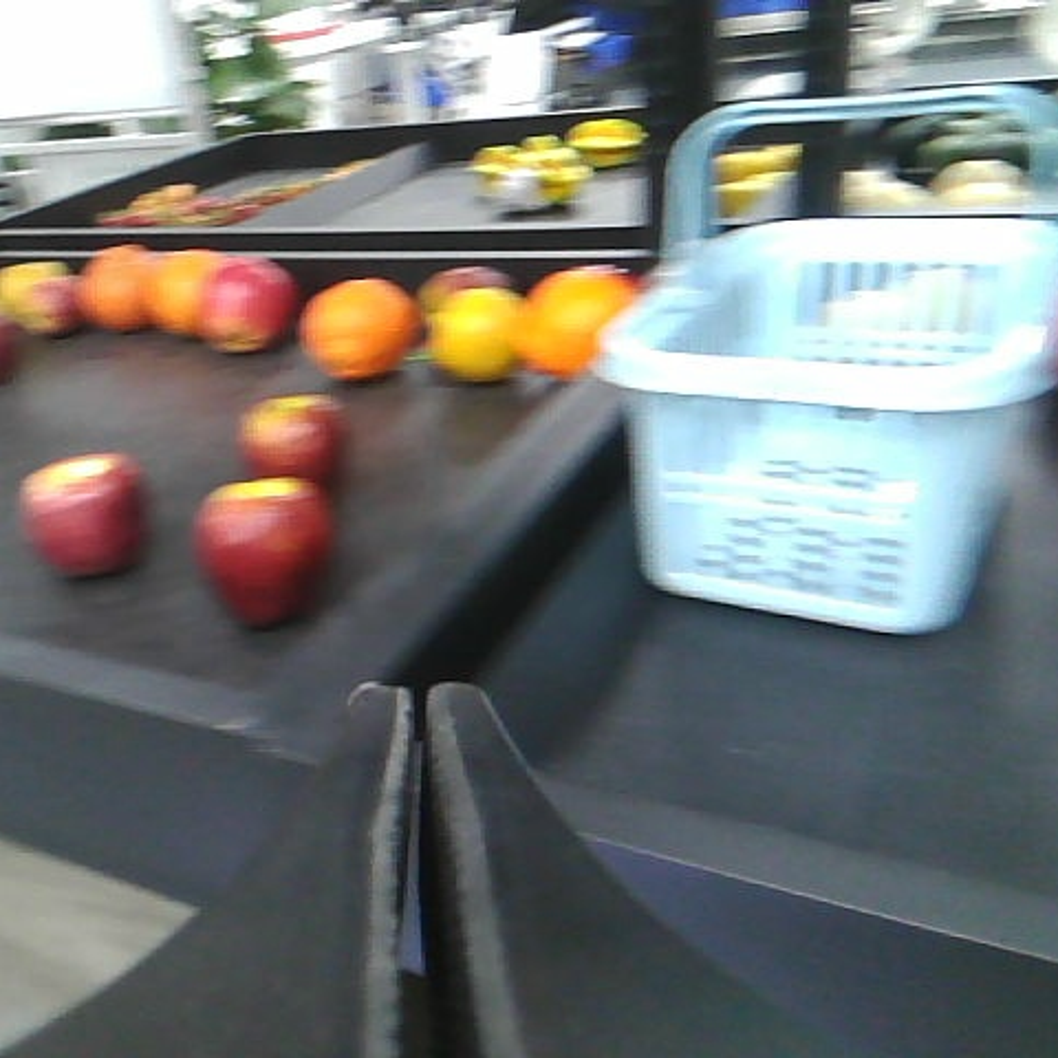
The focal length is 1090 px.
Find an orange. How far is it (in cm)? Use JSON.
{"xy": [360, 325], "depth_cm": 99.0}
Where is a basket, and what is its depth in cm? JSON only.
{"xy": [829, 380], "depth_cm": 49.2}
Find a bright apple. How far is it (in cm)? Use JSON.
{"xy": [261, 530], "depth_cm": 61.8}
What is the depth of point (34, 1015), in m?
0.59
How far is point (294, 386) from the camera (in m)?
1.05
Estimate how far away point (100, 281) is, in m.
1.26
